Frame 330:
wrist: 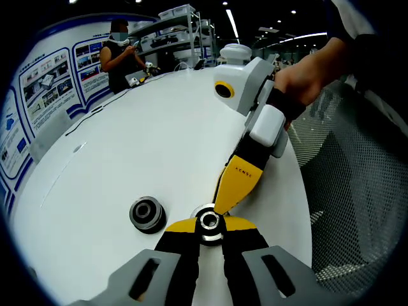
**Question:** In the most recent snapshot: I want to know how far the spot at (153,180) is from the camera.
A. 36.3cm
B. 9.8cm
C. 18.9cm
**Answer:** C. 18.9cm

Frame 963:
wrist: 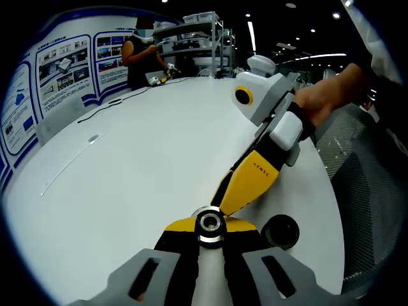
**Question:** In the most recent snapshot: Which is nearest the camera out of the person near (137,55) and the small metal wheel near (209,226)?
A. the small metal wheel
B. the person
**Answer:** A. the small metal wheel

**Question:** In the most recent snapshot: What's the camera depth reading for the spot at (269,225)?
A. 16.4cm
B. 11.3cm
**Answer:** B. 11.3cm

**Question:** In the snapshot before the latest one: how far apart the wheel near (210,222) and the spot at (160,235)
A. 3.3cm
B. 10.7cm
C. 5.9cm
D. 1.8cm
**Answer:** C. 5.9cm

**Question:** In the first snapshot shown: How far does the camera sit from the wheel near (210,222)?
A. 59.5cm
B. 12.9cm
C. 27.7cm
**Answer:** B. 12.9cm

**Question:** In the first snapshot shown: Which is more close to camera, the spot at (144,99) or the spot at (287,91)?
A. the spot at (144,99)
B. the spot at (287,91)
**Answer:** B. the spot at (287,91)

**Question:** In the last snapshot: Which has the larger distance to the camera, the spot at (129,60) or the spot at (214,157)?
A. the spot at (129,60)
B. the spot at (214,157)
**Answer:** A. the spot at (129,60)

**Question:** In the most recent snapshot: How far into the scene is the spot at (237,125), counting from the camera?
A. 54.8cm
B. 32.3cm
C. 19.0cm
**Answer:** B. 32.3cm

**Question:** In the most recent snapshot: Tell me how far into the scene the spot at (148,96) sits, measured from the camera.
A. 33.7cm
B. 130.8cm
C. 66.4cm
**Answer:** C. 66.4cm

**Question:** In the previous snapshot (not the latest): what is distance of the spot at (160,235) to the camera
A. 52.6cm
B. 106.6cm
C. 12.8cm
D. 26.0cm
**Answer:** C. 12.8cm

